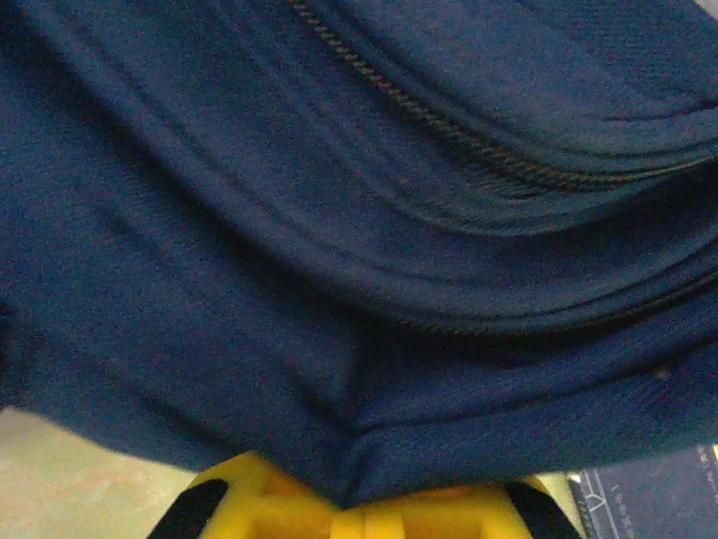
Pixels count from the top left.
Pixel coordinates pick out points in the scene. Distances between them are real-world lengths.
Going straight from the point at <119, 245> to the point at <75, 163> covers 1.4 cm.
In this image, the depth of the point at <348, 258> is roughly 7.0 cm.
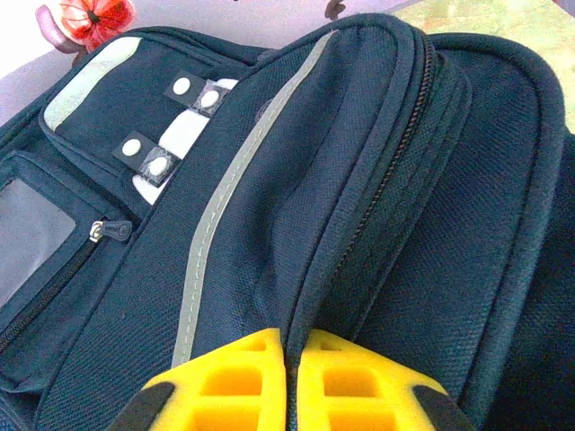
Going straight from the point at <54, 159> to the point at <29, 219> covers 5.4 cm.
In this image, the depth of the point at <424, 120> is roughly 9.6 cm.
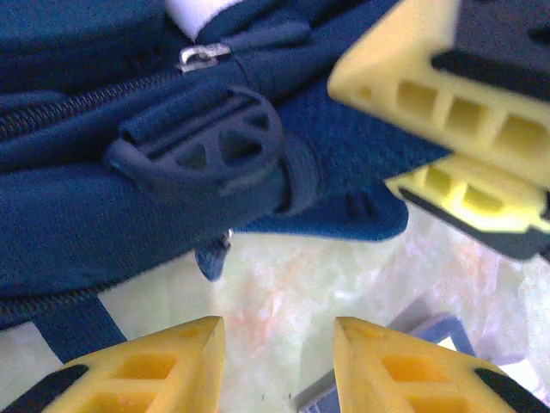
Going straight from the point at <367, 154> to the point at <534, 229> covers 4.3 cm.
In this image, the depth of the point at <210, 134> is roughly 7.2 cm.
